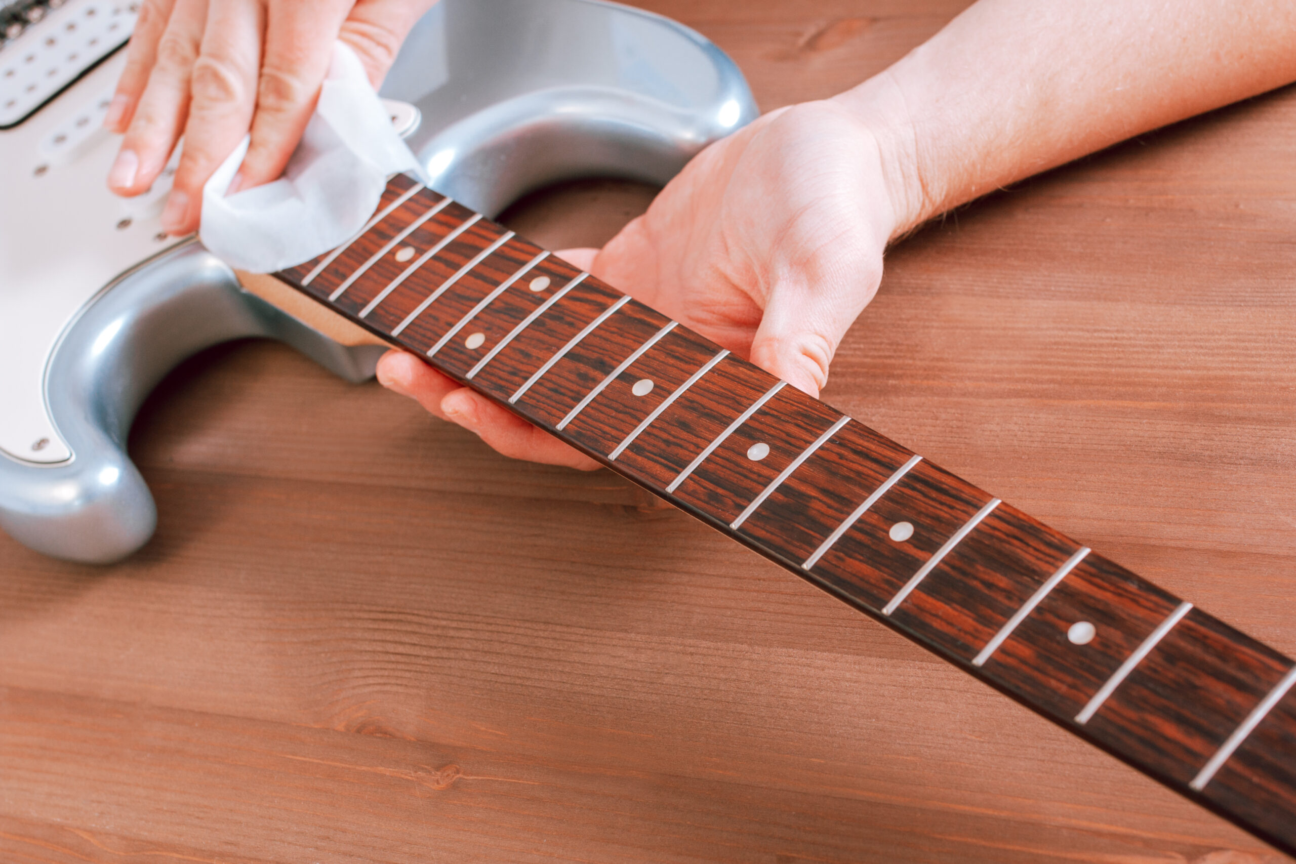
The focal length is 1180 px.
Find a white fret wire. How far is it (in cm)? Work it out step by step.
Position in the image: (525, 324)
Opposite edges: (466, 377), (587, 274)
Size in the image = sqrt((587 - 466)^2 + (377 - 274)^2) = 159 px
Real size ≈ 4.6 cm
Distance from the camera = focal length * real size / size in the image = 1180 * 4.6 / 159 = 34.1 cm
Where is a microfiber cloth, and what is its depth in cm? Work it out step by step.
Position in the image: (310, 181)
Opposite edges: (227, 262), (382, 107)
Size in the image = sqrt((382 - 227)^2 + (262 - 107)^2) = 219 px
Real size ≈ 7.5 cm
Distance from the camera = focal length * real size / size in the image = 1180 * 7.5 / 219 = 40.4 cm
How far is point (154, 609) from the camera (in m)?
0.38
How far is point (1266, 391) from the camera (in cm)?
34.8
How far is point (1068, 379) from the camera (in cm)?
36.2
